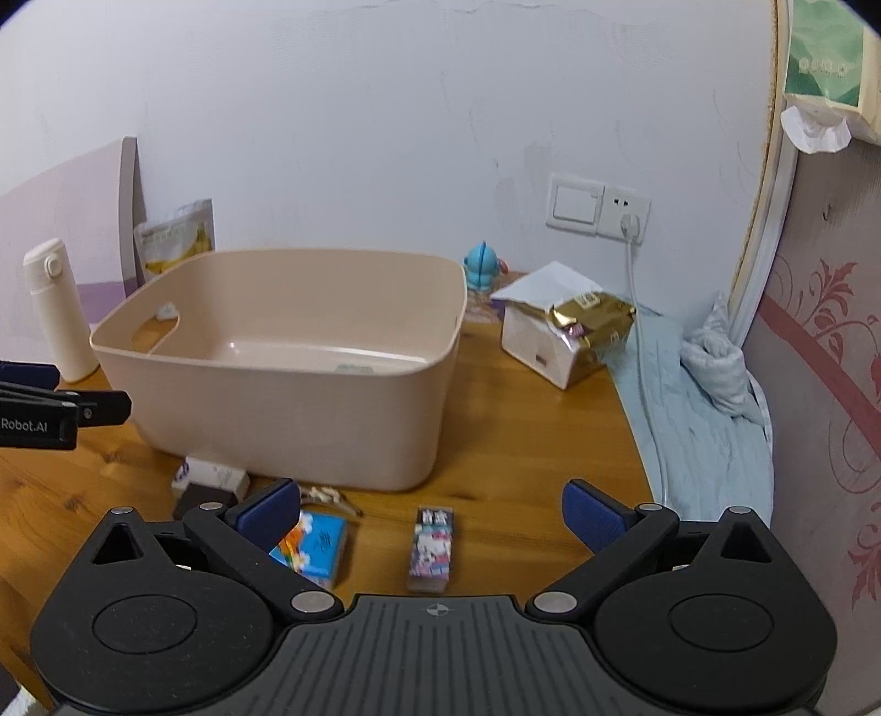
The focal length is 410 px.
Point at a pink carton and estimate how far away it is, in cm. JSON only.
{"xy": [433, 548], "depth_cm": 23.6}
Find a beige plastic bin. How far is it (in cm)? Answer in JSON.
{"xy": [309, 407], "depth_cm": 23.0}
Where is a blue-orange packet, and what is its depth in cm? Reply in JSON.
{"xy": [314, 545], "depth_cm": 23.2}
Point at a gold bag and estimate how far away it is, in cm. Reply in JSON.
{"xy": [567, 330], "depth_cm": 38.8}
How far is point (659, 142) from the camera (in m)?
0.502
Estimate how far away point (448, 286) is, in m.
0.367
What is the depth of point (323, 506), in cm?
27.6
